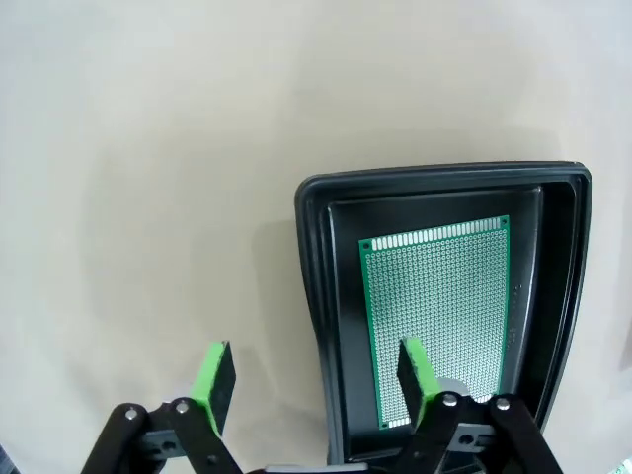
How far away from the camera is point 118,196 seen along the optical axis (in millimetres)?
151

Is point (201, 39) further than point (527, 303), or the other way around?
point (527, 303)

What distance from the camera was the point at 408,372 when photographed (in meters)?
0.13

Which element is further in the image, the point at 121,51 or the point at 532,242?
the point at 532,242

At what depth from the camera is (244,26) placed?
0.14m

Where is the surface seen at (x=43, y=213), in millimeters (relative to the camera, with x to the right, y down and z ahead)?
(-145, -15, 150)

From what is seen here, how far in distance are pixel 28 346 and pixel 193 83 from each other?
0.19 meters

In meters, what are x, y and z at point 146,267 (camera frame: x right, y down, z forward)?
(-0.083, 0.013, 0.161)

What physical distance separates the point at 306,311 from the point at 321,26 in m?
0.14

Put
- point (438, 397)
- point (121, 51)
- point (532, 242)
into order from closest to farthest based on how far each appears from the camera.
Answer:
point (438, 397), point (121, 51), point (532, 242)

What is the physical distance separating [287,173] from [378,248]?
0.05 meters

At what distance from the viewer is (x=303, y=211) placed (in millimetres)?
128

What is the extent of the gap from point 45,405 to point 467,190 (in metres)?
0.30

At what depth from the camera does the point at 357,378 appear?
0.18 meters

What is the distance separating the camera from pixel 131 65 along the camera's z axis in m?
0.14

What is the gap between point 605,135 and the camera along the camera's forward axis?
15.9cm

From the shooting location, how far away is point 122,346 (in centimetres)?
17.0

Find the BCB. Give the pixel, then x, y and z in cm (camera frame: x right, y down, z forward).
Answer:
(434,316), at (6.1, 3.9, 17.5)
